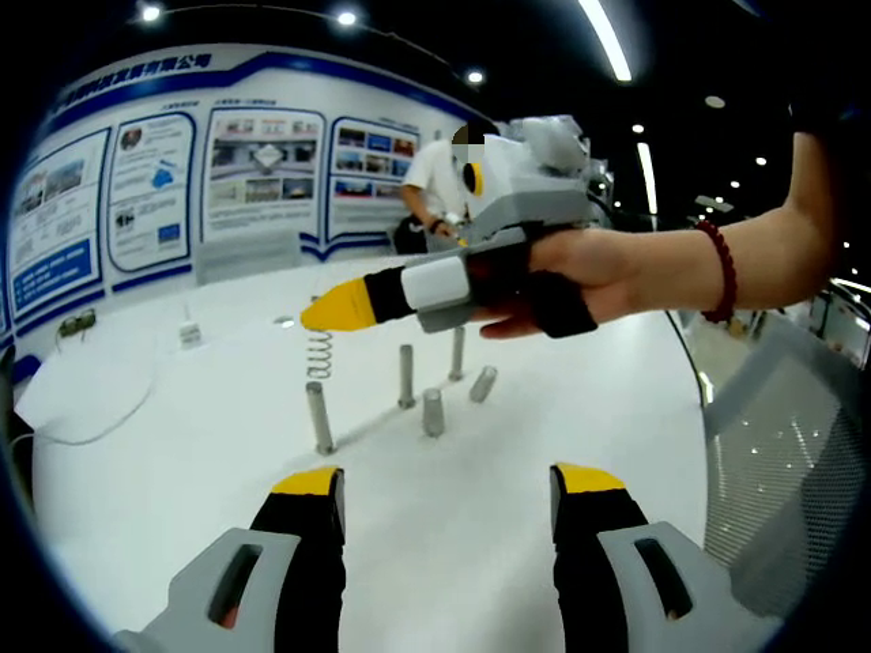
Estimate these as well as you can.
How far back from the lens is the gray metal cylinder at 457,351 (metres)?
approx. 0.296 meters
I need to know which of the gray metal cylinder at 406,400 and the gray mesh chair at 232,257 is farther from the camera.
the gray mesh chair
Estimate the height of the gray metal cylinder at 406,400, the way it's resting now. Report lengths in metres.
approx. 0.057 meters
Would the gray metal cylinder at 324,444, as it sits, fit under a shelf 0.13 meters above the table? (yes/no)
yes
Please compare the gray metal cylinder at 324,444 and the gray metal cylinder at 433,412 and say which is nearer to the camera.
the gray metal cylinder at 324,444
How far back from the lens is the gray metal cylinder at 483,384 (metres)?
approx. 0.284 meters
